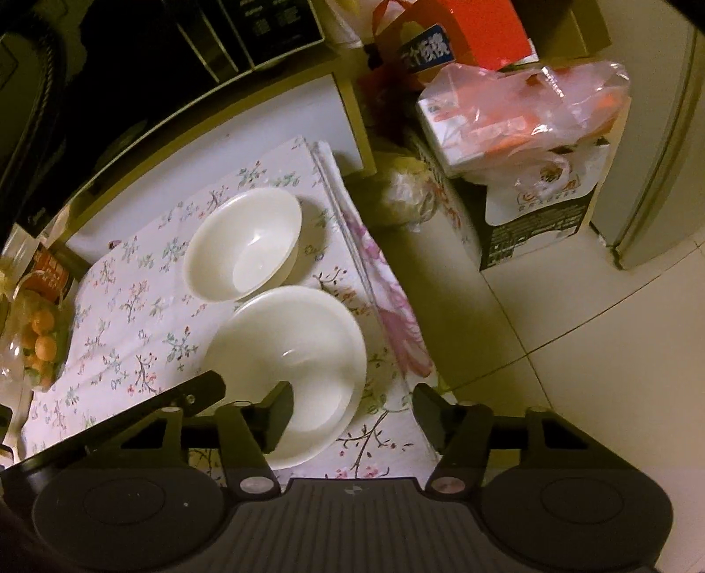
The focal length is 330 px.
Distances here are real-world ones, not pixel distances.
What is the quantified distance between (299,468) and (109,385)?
9.55 inches

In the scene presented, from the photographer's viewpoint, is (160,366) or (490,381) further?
(490,381)

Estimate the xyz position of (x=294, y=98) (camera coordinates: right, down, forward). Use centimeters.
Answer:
(-7.2, -25.4, 32.8)

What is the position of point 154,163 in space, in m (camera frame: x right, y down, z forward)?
(-0.255, -0.187, 0.329)

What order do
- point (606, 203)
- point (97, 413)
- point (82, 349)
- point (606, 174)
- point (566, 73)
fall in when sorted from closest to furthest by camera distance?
point (566, 73) < point (97, 413) < point (82, 349) < point (606, 174) < point (606, 203)

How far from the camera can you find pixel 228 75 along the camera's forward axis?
240mm

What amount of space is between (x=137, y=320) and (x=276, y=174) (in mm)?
225

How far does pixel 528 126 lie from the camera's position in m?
0.274

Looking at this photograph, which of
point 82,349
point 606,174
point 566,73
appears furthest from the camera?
point 606,174

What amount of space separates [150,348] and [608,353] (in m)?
0.667

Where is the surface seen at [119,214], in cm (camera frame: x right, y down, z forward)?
(-33.8, -13.7, 36.7)

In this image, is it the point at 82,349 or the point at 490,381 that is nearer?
the point at 82,349

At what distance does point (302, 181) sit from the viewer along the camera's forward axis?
0.315 meters

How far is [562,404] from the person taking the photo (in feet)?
1.426

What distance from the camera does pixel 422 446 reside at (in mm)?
185

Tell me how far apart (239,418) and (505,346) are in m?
0.507

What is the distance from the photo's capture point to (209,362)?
7.99 inches

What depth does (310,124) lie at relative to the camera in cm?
36.5

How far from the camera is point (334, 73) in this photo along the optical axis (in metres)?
0.315

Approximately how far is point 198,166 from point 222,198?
2.58 inches

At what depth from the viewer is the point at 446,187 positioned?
20.46 inches

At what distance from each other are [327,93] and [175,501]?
417 mm

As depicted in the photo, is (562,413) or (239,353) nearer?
(239,353)
